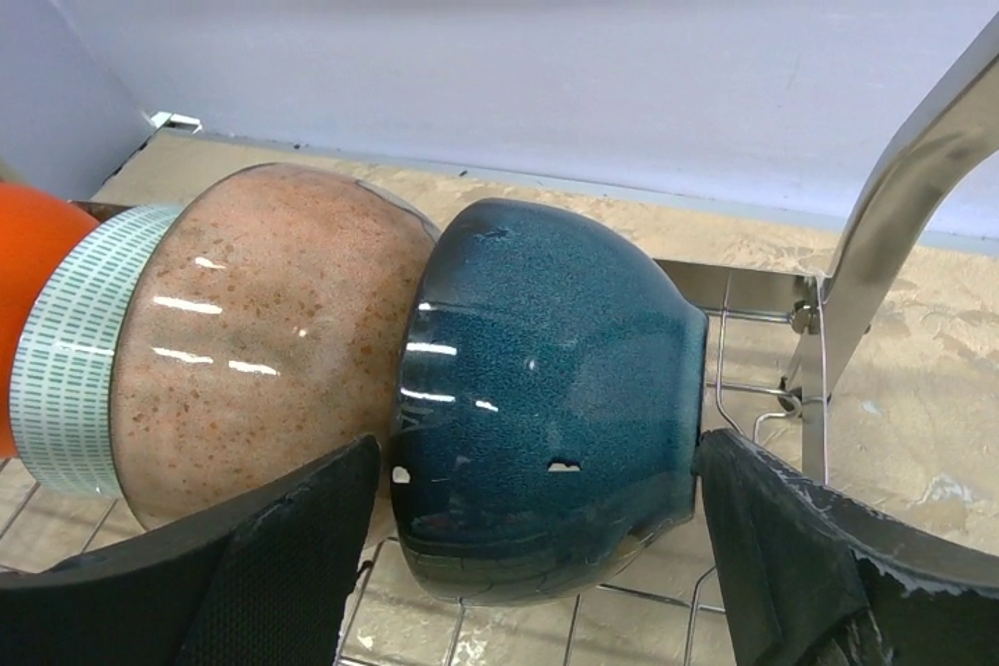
Q1. Sideways, where's the tan speckled bowl located at 258,340 compared to the fingertips, in cm? Leave out the unit. Use signs: + is right.
A1. -6.9

Q2. Lateral offset, tool tip to the orange bowl located at 33,225, in cm? Leave out the unit. Count right as positive.
A2. -20.2

Q3. Distance of the tan speckled bowl located at 258,340 from the lens, in cm? Leave out the unit.
A3. 14.2

Q4. Estimate the distance from the fingertips to the teal bowl located at 548,398. (in cm) Leave out the unit.
A4. 2.2

Q5. How far is the orange bowl located at 33,225 from me, looking through this camera, in cm? Leave out the unit.
A5. 22.6

